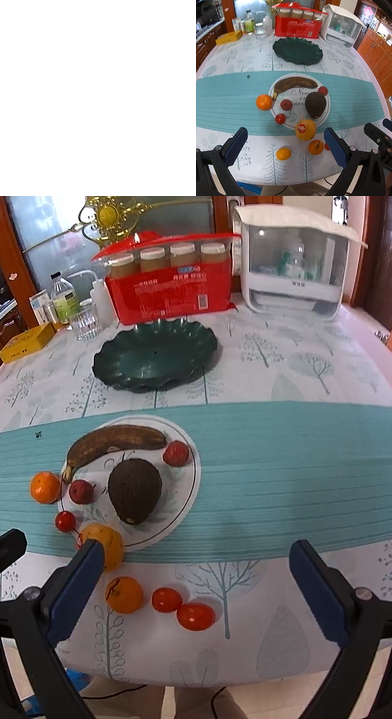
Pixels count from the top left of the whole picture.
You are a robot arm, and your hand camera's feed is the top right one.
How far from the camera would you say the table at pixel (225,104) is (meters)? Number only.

0.241

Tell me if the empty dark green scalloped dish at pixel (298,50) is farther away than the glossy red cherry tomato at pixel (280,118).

yes

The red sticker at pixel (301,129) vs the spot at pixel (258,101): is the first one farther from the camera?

no

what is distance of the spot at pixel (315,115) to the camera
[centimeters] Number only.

23.7

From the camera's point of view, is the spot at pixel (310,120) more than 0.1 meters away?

yes

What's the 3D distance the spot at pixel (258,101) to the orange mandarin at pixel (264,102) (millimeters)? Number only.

16

